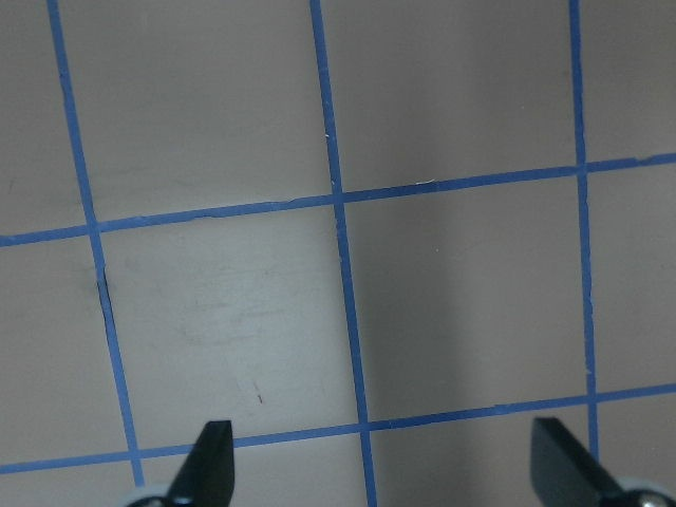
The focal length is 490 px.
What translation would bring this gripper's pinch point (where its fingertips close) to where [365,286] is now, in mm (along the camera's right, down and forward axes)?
(11, -24, 328)

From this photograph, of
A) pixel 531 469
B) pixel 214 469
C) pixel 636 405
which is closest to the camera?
pixel 214 469

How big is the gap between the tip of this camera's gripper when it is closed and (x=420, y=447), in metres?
0.387

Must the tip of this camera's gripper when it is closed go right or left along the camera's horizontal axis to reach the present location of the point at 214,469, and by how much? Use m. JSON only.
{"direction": "left", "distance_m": 0.045}

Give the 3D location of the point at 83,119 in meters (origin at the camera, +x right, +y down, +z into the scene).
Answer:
(-0.244, -0.125, 0.460)

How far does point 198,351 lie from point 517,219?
34.5cm

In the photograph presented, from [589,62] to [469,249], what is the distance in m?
0.210

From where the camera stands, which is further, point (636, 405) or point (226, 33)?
point (636, 405)

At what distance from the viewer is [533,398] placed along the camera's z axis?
0.508 meters

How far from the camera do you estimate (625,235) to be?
1.597ft

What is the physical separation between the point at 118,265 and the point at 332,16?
0.314 m

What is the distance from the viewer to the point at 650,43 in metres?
0.462

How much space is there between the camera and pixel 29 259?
18.77 inches

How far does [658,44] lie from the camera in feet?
1.519

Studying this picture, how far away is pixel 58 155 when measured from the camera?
46.4 cm

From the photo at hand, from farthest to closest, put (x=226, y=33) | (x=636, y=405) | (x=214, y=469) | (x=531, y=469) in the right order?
(x=636, y=405) > (x=226, y=33) > (x=531, y=469) > (x=214, y=469)

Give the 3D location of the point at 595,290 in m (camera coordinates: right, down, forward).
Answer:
(0.255, 0.039, 0.494)

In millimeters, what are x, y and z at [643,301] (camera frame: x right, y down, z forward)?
(307, 50, 496)

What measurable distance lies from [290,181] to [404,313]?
6.80 inches

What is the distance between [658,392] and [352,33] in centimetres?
48.0

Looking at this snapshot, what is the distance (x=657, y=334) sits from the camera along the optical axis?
0.501 m

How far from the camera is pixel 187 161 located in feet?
1.535

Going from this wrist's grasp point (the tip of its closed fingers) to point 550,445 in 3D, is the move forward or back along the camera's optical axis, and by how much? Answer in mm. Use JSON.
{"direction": "back", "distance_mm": 28}

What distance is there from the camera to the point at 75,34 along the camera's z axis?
1.476ft

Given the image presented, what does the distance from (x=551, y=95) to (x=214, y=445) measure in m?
0.458

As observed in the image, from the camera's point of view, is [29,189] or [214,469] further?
[29,189]

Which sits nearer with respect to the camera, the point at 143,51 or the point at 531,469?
the point at 531,469
